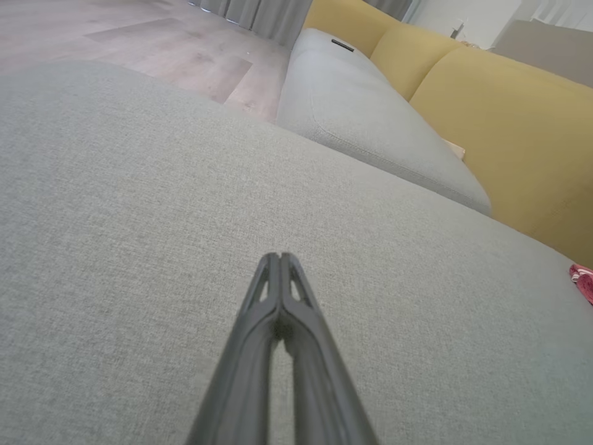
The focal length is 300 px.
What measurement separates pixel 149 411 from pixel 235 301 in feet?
0.248

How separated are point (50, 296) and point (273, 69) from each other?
2.564 metres

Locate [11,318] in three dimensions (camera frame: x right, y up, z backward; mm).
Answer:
(-141, -48, -134)

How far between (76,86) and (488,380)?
1.592 feet

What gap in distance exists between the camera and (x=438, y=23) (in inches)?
95.42

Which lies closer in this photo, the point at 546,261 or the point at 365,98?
the point at 546,261

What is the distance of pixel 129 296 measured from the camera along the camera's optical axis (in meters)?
0.166

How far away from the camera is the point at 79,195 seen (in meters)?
0.199

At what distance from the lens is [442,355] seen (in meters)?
0.235

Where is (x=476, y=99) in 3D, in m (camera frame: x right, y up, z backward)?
(0.652, 0.448, -1.135)

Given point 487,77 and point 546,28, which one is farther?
point 546,28

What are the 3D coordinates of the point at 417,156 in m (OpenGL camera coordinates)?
(0.288, 0.158, -0.747)

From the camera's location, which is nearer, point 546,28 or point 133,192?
point 133,192

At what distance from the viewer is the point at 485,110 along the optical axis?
105.9cm

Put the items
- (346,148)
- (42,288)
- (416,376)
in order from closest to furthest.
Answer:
(42,288) < (416,376) < (346,148)

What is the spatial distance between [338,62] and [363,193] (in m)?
1.163

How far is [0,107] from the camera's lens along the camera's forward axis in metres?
0.239

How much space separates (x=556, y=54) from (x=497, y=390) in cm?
160.1

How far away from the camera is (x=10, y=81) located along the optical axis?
0.910 feet

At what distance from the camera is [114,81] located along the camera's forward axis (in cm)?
35.6

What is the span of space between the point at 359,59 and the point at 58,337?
6.710 feet

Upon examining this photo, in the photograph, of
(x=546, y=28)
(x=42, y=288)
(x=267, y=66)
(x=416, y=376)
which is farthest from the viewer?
(x=267, y=66)

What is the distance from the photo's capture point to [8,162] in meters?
0.196
